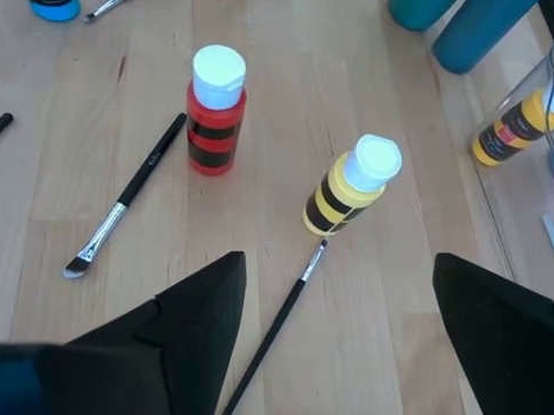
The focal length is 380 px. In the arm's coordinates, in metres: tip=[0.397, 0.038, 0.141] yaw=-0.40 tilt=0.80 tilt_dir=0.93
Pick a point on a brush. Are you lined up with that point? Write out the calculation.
Brush: pixel (282, 317)
Spot straight below the gripper: (267, 323)
Gap right in the picture ≈ 0.009 m
Gap up in the picture ≈ 0.004 m
Picture right, in the arm's axes = (cos(yaw), sin(yaw)) = (cos(-0.40), sin(-0.40)) = (0.921, -0.389)
Picture up, in the arm's axes = (-sin(yaw), cos(yaw)) = (0.389, 0.921)
Move = gap right × picture right + gap up × picture up = 0.009 × (0.921, -0.389) + 0.004 × (0.389, 0.921) = (0.010, 0.000) m
New position = tip + move = (0.397, 0.038) + (0.010, 0.000) = (0.407, 0.038) m
Length of the move = √(0.010² + 0.000²) = 0.010 m
Lined up (within 0.02 m)? 0.010 < 0.02, so yes
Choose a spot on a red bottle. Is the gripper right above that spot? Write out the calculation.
Red bottle: pixel (216, 110)
Spot straight below the gripper: (267, 323)
Gap right in the picture ≈ -0.045 m
Gap up in the picture ≈ 0.103 m
Picture right, in the arm's axes = (cos(yaw), sin(yaw)) = (cos(-0.40), sin(-0.40)) = (0.921, -0.389)
Picture up, in the arm's axes = (-sin(yaw), cos(yaw)) = (0.389, 0.921)
Move = gap right × picture right + gap up × picture up = -0.045 × (0.921, -0.389) + 0.103 × (0.389, 0.921) = (-0.001, 0.112) m
New position = tip + move = (0.397, 0.038) + (-0.001, 0.112) = (0.396, 0.150) m
Length of the move = √((-0.001)² + 0.112²) = 0.112 m
Lined up (within 0.02 m)? 0.112 ≥ 0.02, so no
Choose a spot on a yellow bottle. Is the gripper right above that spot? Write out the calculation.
Yellow bottle: pixel (353, 183)
Spot straight below the gripper: (267, 323)
Gap right in the picture ≈ 0.033 m
Gap up in the picture ≈ 0.067 m
Picture right, in the arm's axes = (cos(yaw), sin(yaw)) = (cos(-0.40), sin(-0.40)) = (0.921, -0.389)
Picture up, in the arm's axes = (-sin(yaw), cos(yaw)) = (0.389, 0.921)
Move = gap right × picture right + gap up × picture up = 0.033 × (0.921, -0.389) + 0.067 × (0.389, 0.921) = (0.056, 0.049) m
New position = tip + move = (0.397, 0.038) + (0.056, 0.049) = (0.453, 0.087) m
Length of the move = √(0.056² + 0.049²) = 0.074 m
Lined up (within 0.02 m)? 0.074 ≥ 0.02, so no
